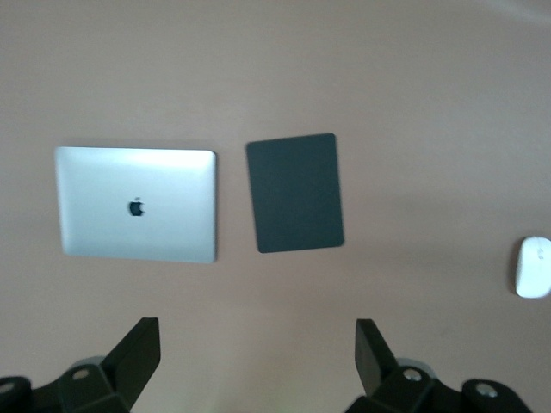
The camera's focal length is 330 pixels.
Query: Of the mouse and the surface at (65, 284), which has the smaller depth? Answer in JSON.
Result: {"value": "mouse"}
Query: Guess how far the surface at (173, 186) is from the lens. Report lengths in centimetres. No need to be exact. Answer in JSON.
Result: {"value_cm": 62}
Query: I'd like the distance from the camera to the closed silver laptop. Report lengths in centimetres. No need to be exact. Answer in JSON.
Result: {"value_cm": 63}
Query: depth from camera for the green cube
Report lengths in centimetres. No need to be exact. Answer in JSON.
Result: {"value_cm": null}
